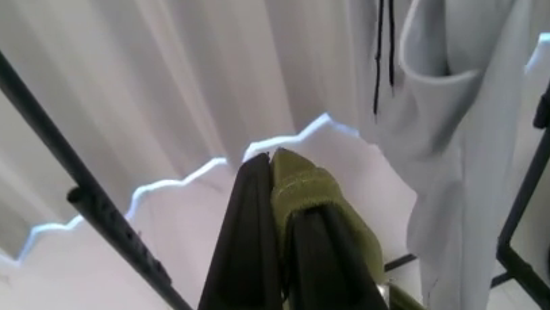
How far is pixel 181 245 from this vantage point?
4.349 ft

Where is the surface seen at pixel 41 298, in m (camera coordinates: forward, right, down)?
(1.279, -0.725, 0.445)

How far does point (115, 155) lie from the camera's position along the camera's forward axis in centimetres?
132.2

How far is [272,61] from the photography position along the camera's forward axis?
1275 mm

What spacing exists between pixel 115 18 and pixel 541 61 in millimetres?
1360

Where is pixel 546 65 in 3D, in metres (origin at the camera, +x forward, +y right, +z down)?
(1.535, 0.884, -0.289)

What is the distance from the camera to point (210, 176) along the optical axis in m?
1.498

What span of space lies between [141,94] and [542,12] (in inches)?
48.93

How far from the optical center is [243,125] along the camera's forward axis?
1.415m

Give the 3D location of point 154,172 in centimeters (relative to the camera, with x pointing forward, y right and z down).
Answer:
(143.5, -40.0, 5.9)

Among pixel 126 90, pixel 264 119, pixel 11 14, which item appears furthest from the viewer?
pixel 264 119

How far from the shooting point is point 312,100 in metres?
1.454

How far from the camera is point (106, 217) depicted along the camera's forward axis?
55.0cm

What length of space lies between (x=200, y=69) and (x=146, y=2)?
0.230 metres

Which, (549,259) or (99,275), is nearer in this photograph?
(549,259)

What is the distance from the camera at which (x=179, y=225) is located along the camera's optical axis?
4.526ft

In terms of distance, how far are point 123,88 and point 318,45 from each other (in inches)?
22.45

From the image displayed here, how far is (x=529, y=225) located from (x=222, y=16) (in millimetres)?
950

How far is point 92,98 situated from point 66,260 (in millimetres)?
566

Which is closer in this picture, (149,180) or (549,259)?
(549,259)

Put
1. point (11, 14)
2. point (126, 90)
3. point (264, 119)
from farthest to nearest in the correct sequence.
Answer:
1. point (264, 119)
2. point (126, 90)
3. point (11, 14)

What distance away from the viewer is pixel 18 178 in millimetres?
1267

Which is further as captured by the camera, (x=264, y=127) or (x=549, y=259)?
(x=264, y=127)
